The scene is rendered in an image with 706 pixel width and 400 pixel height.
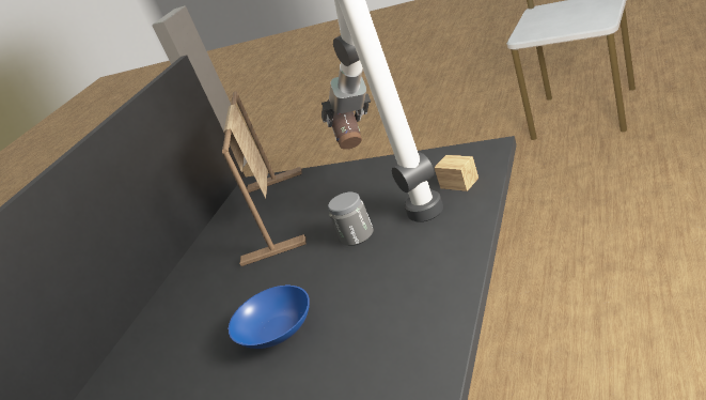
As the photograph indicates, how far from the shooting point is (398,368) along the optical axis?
3.717 feet

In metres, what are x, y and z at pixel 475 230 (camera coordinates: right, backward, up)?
(0.253, -1.392, -0.063)

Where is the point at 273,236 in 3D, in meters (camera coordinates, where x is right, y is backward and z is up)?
(-0.191, -1.648, -0.089)

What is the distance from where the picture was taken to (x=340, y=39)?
1.404 m

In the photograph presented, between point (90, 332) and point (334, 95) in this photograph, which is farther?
point (334, 95)

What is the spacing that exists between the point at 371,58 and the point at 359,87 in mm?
224

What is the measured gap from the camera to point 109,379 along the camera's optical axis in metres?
1.382

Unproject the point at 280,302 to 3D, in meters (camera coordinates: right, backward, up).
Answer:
(-0.147, -1.379, -0.207)

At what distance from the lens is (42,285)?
1330 millimetres

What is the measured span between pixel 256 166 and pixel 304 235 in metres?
0.219

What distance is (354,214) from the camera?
1.455 metres

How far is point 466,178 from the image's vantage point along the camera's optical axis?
4.989 ft

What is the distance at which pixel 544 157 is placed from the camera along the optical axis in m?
2.848

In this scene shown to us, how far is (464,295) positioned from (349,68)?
1.815ft

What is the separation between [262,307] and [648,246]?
54.94 inches

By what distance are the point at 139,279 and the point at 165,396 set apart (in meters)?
0.372

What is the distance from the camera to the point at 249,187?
1.901m

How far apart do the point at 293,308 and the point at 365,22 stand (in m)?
0.574

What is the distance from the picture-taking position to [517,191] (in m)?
2.698
